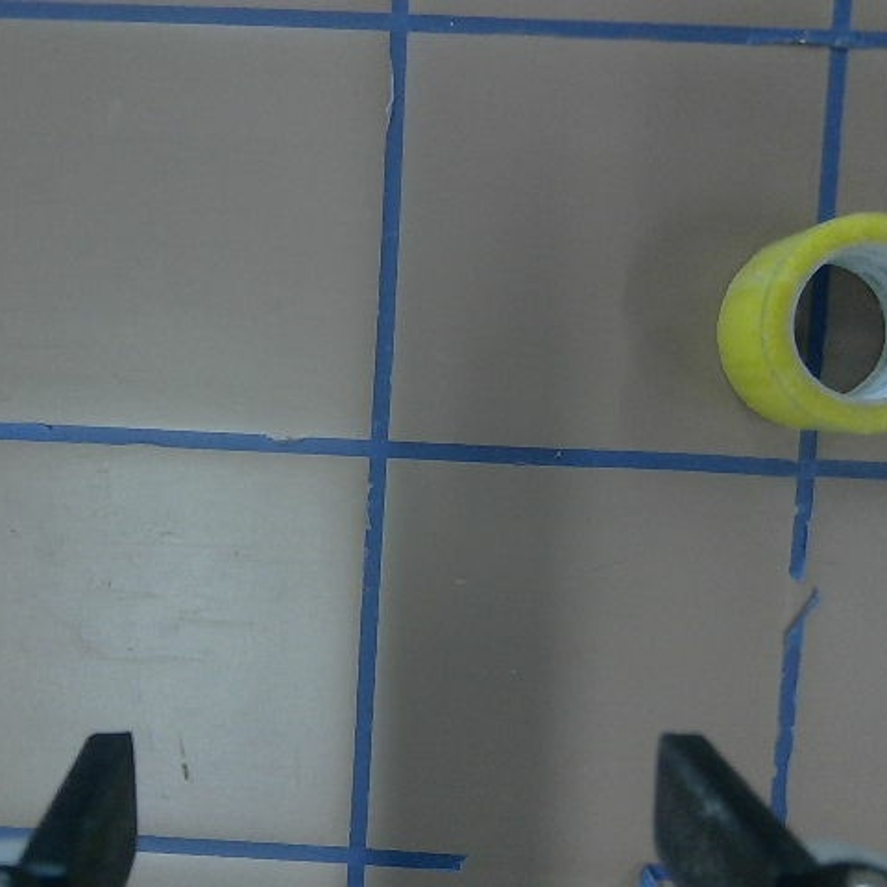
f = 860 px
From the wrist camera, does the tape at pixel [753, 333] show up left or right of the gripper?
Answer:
Should be right.
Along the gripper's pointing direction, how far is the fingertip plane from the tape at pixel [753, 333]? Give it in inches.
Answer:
Something like 11.6 inches.
